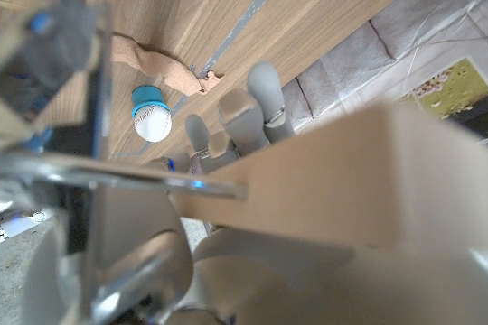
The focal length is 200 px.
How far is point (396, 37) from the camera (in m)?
0.402
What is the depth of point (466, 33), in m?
0.330
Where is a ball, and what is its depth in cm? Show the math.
Position in the image: (152, 116)
Opposite edges: (134, 125), (171, 121)
Size in the image = √((171 − 134)² + (125 − 121)²) = 37 px
True size ≈ 7.0 cm
Distance from the camera = focal length × true size ÷ size in the image = 200 × 7.0 ÷ 37 = 37.8 cm
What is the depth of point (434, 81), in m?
0.358
